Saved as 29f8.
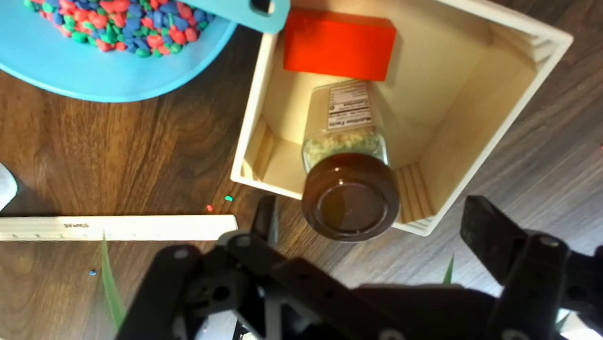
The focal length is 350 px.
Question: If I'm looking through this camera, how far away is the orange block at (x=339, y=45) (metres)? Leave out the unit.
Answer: 0.193

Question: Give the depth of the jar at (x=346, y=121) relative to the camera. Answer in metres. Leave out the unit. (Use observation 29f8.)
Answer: 0.180

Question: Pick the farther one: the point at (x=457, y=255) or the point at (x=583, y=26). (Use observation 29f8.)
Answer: point at (x=457, y=255)

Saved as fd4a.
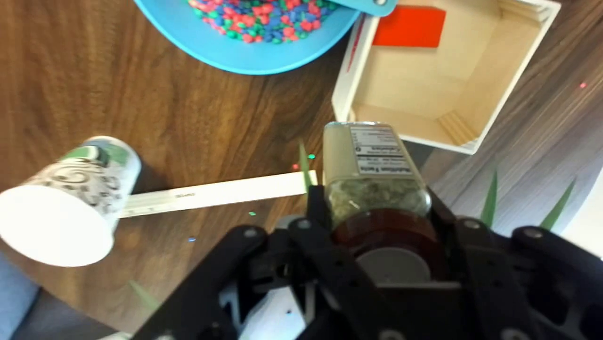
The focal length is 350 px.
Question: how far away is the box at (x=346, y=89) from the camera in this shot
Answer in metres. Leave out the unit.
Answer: 0.295

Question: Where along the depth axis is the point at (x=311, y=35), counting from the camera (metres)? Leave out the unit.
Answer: 0.273

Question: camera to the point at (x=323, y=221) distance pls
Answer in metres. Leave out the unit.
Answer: 0.134

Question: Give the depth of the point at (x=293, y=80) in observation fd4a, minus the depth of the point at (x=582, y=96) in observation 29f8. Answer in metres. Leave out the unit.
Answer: 0.113

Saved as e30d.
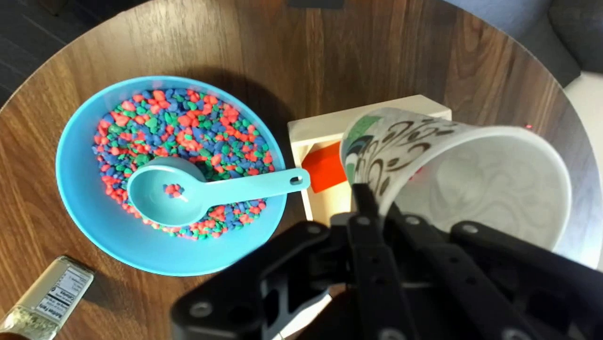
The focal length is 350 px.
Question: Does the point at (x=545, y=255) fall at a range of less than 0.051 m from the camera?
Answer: no

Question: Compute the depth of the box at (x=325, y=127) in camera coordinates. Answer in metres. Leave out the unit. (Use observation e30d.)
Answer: 0.298

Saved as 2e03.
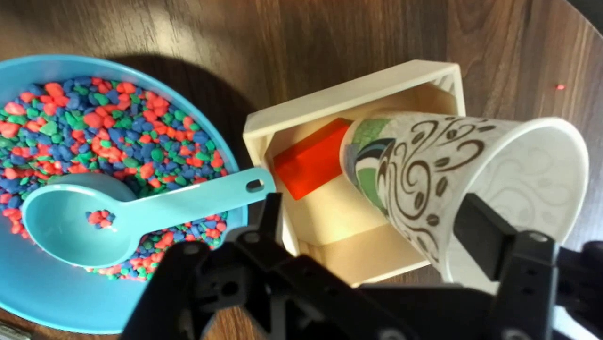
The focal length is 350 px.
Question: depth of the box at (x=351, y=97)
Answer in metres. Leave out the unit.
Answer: 0.211

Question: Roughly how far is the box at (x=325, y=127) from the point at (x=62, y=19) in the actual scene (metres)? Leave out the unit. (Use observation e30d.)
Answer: 1.357

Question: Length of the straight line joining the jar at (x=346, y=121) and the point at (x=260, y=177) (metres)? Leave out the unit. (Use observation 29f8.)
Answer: 0.066

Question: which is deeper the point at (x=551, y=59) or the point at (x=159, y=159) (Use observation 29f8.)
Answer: point at (x=159, y=159)

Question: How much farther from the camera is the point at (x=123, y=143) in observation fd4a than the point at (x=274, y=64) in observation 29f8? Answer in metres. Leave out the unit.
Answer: 0.148

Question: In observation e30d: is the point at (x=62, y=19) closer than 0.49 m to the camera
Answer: no

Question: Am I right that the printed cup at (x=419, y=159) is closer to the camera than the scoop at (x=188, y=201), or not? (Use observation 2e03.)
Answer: yes

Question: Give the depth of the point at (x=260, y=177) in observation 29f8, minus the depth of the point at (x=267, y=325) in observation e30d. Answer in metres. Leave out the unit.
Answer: 0.119

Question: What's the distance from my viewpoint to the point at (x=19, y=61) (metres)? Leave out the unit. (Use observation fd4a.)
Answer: 0.324

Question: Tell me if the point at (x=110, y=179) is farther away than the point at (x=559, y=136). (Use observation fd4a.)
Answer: no

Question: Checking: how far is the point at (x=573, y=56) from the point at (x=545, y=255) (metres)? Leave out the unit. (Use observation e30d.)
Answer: 1.281

